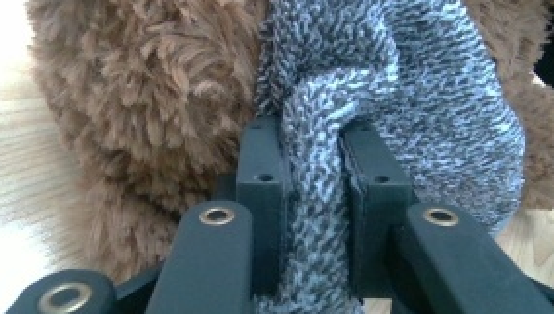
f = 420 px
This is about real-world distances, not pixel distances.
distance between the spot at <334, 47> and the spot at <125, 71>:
50 millimetres
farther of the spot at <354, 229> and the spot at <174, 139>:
The spot at <174, 139>
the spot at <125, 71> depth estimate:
101 millimetres
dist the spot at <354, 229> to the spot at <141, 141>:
58 millimetres
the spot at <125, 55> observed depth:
100 millimetres
